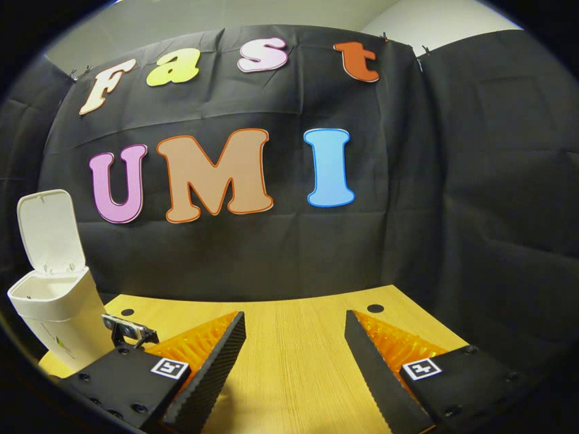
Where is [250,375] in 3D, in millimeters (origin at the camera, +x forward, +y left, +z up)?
(370, 90, -392)

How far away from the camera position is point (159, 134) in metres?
0.646

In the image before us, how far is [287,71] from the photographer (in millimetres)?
674

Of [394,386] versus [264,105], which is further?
[264,105]

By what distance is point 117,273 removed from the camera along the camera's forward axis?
655 millimetres

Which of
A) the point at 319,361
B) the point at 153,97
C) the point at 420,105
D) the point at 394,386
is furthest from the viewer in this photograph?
the point at 420,105

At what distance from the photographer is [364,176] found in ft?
2.459

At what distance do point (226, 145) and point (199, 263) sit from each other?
0.454 meters

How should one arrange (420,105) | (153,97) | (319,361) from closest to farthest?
(319,361) < (153,97) < (420,105)

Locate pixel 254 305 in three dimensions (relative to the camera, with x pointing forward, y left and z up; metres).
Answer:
(0.716, 0.123, -0.343)

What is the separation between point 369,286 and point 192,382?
849 millimetres

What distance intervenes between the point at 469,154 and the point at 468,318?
781 mm

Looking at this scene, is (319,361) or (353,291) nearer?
(319,361)

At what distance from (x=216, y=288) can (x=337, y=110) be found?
83.5cm

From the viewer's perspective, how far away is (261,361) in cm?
42.5

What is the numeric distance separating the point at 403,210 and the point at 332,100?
0.532 m

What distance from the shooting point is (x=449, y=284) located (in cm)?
76.5

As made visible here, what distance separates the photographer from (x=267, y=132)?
69.2cm

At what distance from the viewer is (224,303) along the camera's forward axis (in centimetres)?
72.6

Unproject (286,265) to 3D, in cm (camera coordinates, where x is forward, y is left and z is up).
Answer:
(74.8, 1.0, -18.3)

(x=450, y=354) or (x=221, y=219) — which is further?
(x=221, y=219)

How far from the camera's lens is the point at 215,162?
679 mm

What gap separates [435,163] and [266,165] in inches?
26.97
